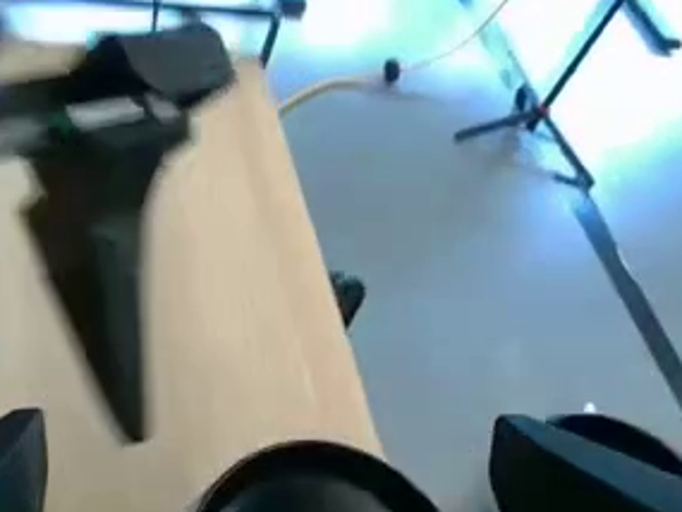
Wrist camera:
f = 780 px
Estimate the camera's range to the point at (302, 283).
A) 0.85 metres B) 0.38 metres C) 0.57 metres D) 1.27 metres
B) 0.38 metres
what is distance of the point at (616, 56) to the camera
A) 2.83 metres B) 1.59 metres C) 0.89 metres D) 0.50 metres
A) 2.83 metres
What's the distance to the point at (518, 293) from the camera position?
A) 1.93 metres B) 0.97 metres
A) 1.93 metres
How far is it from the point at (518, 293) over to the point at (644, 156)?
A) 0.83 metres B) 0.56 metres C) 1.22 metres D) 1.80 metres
A) 0.83 metres
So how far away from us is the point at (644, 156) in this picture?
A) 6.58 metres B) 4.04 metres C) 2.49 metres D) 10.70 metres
C) 2.49 metres
